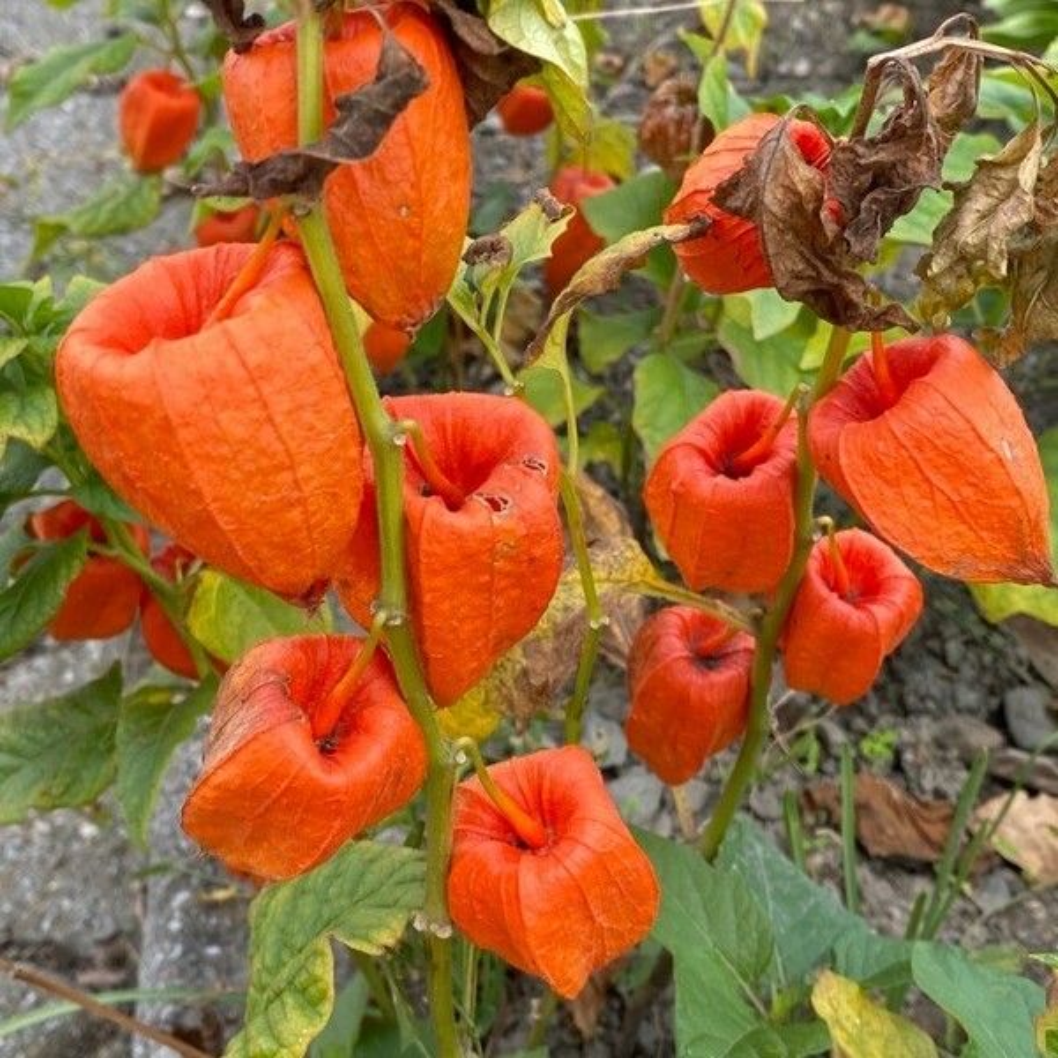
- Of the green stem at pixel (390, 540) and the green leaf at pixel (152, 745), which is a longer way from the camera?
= green leaf
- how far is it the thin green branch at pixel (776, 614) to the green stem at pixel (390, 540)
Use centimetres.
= 12.8
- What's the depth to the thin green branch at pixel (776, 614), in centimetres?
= 48.1
